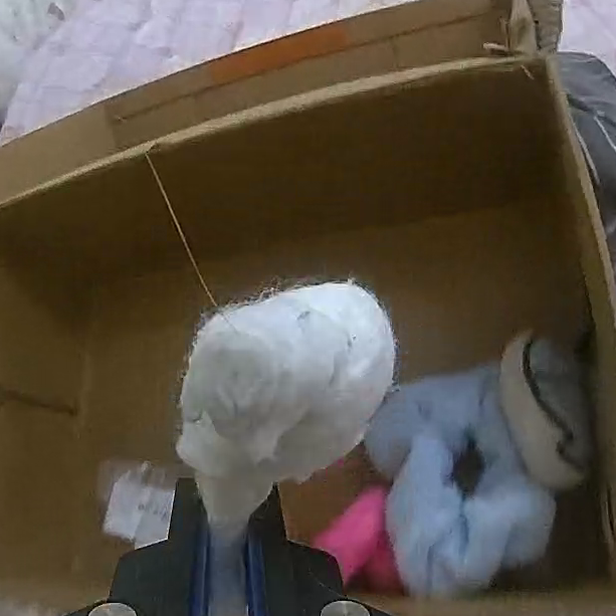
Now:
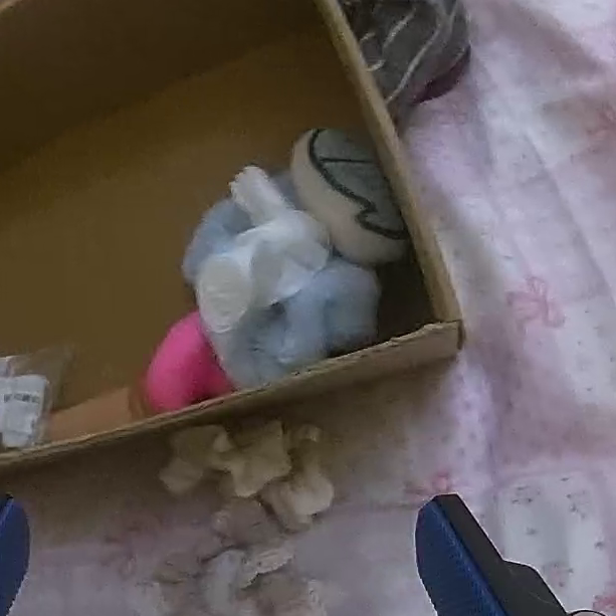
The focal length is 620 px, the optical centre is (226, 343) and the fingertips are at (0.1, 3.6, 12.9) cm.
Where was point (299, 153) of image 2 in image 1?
[512, 357]
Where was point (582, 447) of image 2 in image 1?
out of view
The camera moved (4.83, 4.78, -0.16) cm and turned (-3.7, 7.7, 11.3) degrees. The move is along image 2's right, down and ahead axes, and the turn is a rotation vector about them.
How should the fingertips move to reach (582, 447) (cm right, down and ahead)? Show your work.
In image 1: out of view, so can't triangulate
Estimated depth ≈ 19.4 cm
Right of the camera ≈ 12.8 cm
Down from the camera ≈ 3.7 cm
Offset = (right, down, depth) - fingertips = (12.8, 3.7, 19.4) - (0.1, 3.6, 12.9) = (12.7, 0.1, 6.5) cm
If I closed now, would that point be between the fingertips? no
